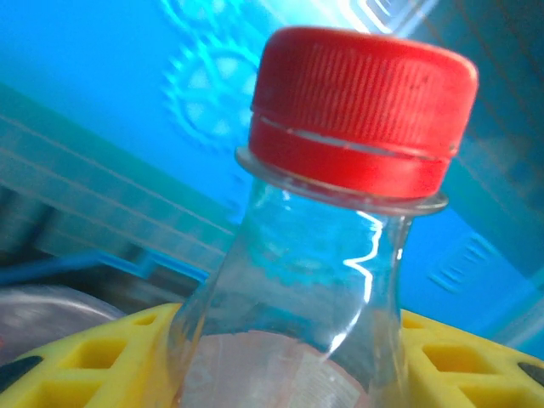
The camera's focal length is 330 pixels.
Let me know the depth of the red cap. 6.3 centimeters
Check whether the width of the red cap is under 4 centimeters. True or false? True
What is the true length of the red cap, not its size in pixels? 4.5 centimeters
